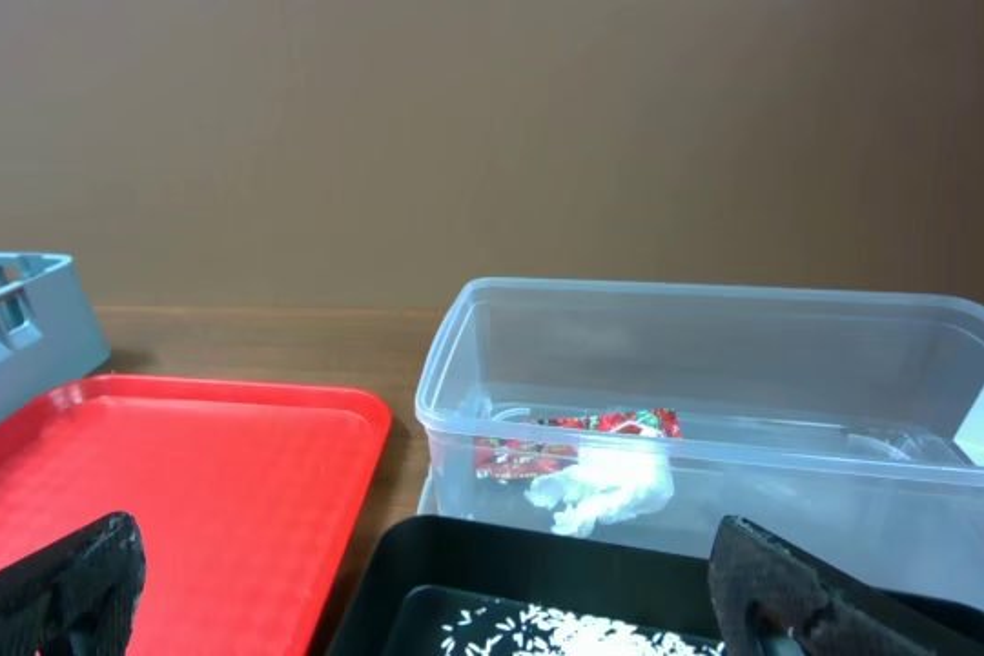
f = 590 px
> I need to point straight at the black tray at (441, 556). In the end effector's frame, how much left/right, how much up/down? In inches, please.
0.3 in right; 6.3 in down
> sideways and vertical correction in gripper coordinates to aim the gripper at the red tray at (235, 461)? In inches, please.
5.3 in left; 7.2 in down
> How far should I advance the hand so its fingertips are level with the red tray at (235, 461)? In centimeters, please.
26.0 cm
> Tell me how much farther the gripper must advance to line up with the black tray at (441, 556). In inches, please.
6.1 in
